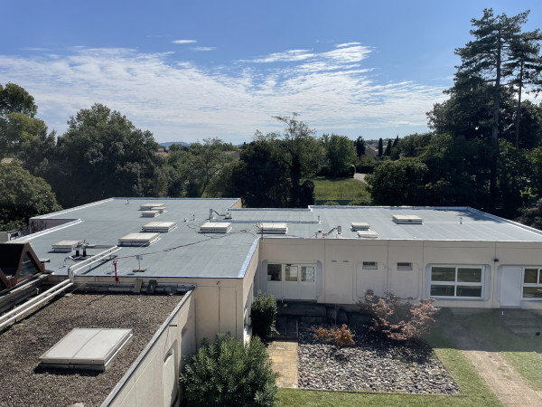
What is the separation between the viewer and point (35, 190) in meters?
29.0

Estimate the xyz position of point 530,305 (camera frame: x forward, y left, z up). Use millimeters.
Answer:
(16188, -10427, -4080)

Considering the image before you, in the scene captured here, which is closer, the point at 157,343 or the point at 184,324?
the point at 157,343

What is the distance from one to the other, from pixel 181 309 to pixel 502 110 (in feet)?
130

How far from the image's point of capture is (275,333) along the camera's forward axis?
14633mm

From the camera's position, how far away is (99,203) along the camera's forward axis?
2669 cm

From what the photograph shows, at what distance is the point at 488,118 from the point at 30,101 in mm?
55847

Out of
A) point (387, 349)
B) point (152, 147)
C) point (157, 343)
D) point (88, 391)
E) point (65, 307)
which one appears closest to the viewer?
point (88, 391)

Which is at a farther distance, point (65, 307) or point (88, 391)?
point (65, 307)

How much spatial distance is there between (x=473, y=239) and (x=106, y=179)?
30.4 meters

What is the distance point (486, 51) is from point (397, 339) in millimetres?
29001

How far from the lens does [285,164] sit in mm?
42750

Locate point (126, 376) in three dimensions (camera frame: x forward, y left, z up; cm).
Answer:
(676, 243, -290)

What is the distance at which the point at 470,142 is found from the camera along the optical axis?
108 ft

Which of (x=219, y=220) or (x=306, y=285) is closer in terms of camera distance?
(x=306, y=285)

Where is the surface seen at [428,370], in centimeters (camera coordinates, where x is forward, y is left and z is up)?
(1241, -485, -513)

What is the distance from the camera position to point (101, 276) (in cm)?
1160

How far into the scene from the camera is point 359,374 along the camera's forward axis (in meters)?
12.1

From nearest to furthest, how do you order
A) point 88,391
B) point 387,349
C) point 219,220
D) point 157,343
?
point 88,391 < point 157,343 < point 387,349 < point 219,220

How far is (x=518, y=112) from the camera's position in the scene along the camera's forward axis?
118 ft

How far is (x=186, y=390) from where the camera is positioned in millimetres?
9500

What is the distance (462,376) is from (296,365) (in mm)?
4954

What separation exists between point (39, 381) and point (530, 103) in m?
46.2
